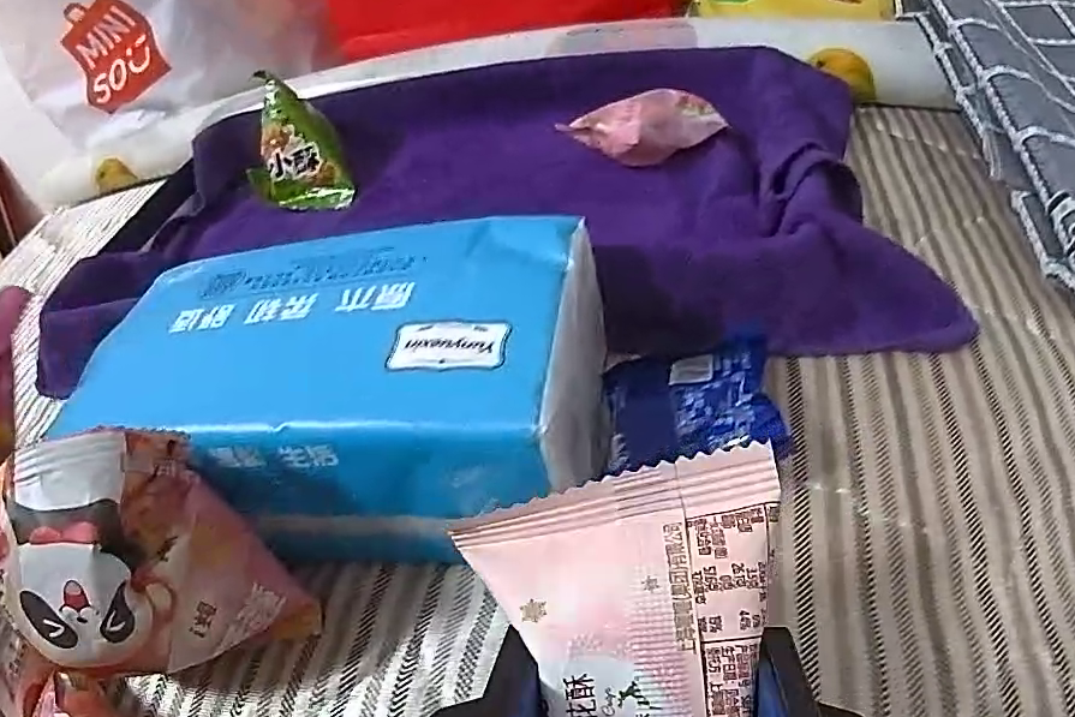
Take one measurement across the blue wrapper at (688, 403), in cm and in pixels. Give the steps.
Actual size ~ 4.3 cm
Edges: (611, 413), (767, 394)
Size in pixels = sqrt((767 - 611)**2 + (413 - 394)**2) = 157 px
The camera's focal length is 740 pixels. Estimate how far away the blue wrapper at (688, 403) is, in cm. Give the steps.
Distance = focal length * actual size / size in pixels = 740 * 4.3 / 157 = 20.3 cm
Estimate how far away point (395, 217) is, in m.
0.31
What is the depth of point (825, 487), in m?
0.20
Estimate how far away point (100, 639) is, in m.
0.12
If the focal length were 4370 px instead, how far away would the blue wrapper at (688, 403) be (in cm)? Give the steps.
Distance = focal length * actual size / size in pixels = 4370 * 4.3 / 157 = 119.7 cm
